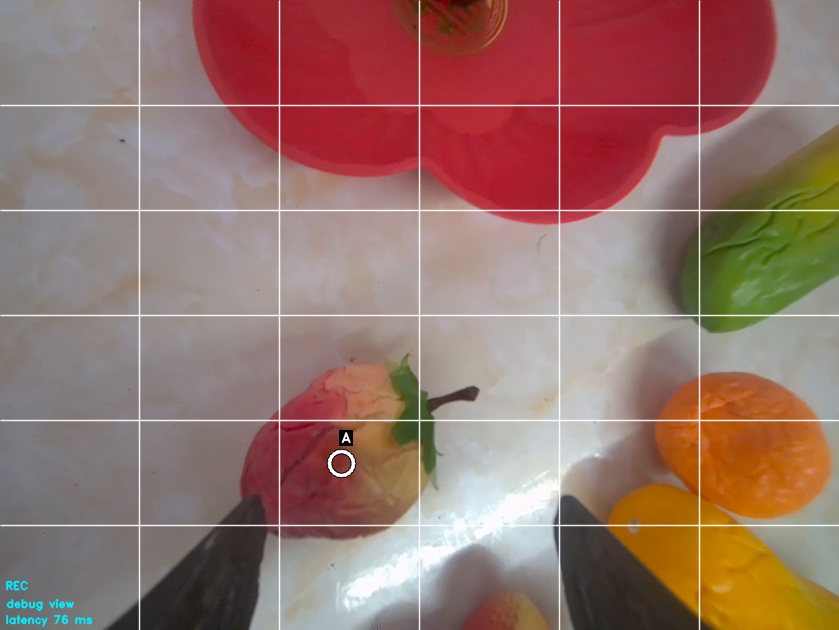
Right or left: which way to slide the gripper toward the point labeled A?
Left
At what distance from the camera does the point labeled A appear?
~10 cm
